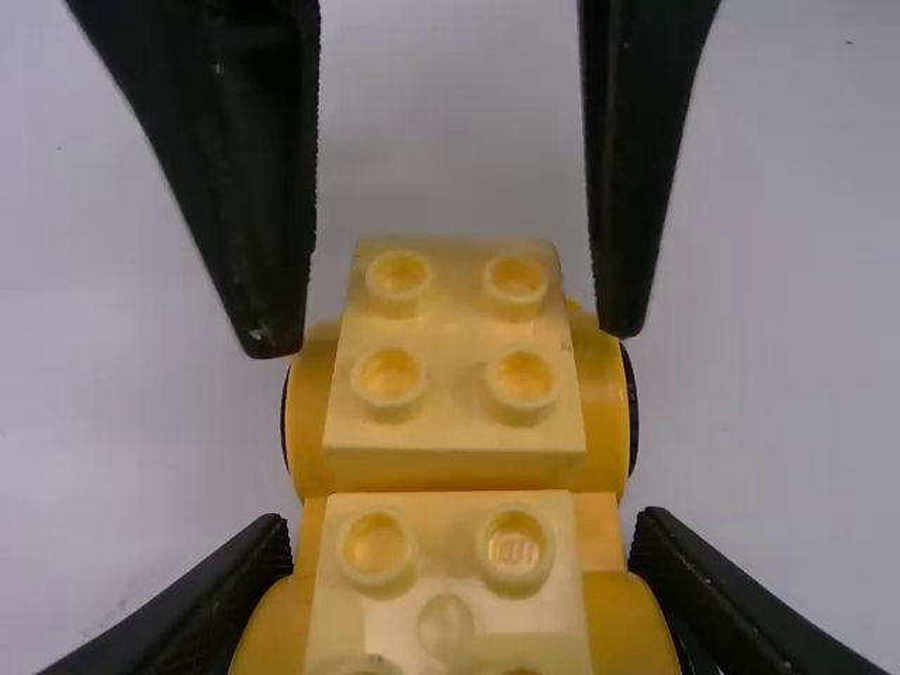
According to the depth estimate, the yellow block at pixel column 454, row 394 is 70 mm from the camera.
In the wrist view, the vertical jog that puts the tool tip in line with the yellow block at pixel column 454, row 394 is 36 mm up.
